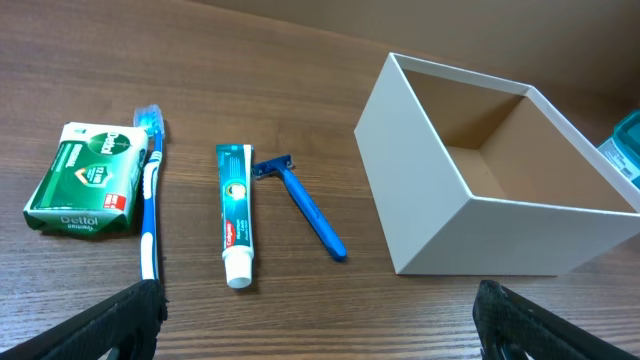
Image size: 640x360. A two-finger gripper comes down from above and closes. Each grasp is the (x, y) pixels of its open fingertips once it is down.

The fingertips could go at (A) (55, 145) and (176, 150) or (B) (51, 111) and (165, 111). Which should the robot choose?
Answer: A

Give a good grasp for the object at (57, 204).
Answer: [[45, 162], [176, 167]]

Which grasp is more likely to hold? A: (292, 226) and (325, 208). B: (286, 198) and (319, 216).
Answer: A

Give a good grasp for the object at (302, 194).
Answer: [[286, 212], [318, 202]]

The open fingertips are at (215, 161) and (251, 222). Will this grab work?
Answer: No

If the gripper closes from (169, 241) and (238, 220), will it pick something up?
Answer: No

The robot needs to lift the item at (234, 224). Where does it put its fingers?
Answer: [[205, 206], [262, 209]]

